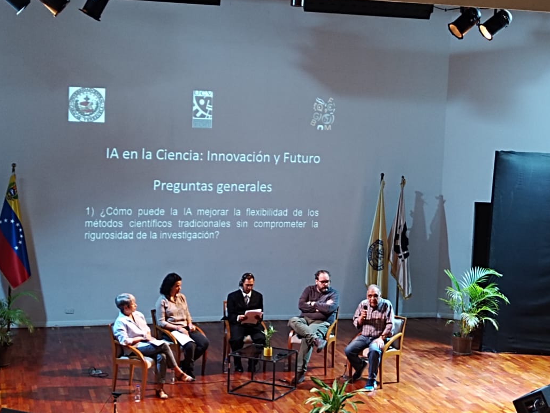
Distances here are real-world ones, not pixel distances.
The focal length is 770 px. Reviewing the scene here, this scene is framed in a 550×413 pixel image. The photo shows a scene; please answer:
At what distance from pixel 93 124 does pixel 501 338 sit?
5459 millimetres

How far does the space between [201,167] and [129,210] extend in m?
1.04

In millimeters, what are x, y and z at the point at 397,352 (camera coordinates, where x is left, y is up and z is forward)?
(-1211, -1447, 7601)

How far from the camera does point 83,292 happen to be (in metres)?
9.35

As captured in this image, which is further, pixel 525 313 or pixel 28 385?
pixel 525 313

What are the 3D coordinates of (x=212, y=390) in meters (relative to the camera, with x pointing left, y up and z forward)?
(0.58, -1.70, 7.14)

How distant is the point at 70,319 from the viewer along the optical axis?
369 inches

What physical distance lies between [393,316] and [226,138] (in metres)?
3.34

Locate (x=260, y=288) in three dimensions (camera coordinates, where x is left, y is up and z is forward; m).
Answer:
(0.18, -1.05, 9.88)

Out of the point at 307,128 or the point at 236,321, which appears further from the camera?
the point at 307,128

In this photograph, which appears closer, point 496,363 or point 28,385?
point 28,385

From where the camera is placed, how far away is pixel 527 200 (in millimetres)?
8884

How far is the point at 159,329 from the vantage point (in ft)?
24.4

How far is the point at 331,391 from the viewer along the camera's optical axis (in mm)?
5833

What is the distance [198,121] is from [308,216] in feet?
6.18

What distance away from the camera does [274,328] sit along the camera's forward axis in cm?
961

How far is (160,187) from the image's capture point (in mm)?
9479

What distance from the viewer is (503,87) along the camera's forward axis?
392 inches

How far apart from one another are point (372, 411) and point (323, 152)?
4135 mm

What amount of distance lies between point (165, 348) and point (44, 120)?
11.4 feet

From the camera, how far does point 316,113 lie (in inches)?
392
